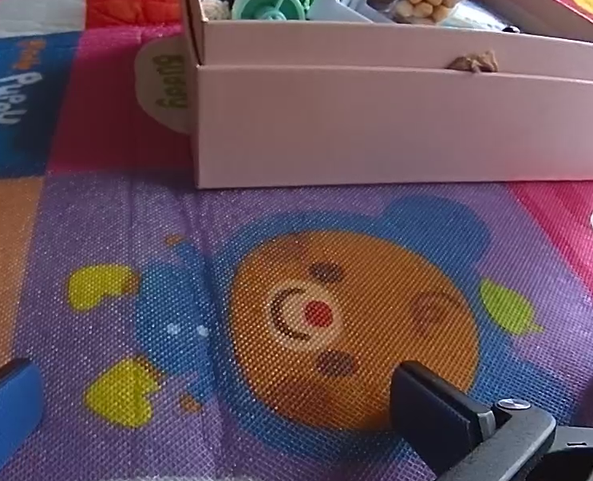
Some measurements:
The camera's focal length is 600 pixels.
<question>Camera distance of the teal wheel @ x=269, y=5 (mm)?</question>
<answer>234 mm</answer>
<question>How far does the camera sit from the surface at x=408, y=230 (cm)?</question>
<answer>22.1 cm</answer>
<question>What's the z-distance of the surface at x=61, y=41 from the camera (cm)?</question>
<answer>34.9 cm</answer>
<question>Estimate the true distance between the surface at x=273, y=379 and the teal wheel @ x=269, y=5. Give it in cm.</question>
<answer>15.3 cm</answer>
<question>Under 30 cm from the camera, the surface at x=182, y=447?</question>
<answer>yes</answer>
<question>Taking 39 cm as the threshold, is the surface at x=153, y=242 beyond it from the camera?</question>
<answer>no</answer>
